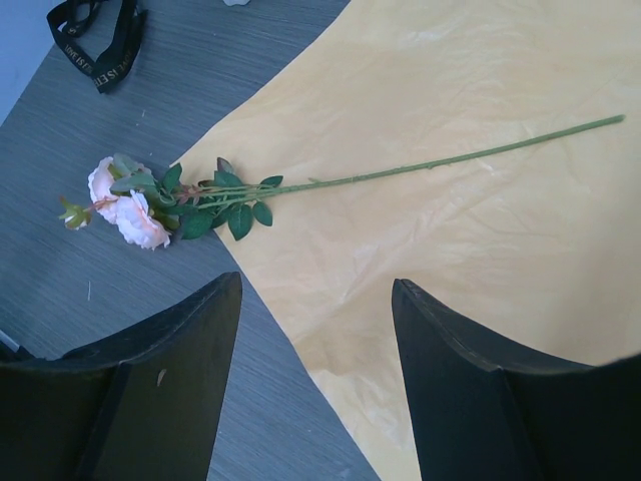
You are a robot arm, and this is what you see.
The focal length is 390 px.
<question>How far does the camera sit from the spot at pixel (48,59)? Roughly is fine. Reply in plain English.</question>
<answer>It's 613 millimeters away.</answer>
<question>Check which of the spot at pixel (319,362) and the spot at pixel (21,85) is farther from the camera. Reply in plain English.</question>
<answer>It's the spot at pixel (21,85).</answer>
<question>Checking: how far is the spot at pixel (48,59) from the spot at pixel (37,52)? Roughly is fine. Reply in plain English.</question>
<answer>Somewhere around 33 millimeters.</answer>
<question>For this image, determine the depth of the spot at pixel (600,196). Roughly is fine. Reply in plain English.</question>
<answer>The spot at pixel (600,196) sits about 352 millimeters away.</answer>
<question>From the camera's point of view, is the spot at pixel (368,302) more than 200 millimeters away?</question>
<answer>Yes</answer>
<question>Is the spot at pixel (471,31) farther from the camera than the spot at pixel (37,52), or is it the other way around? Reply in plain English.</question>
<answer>I'd go with the spot at pixel (37,52).</answer>
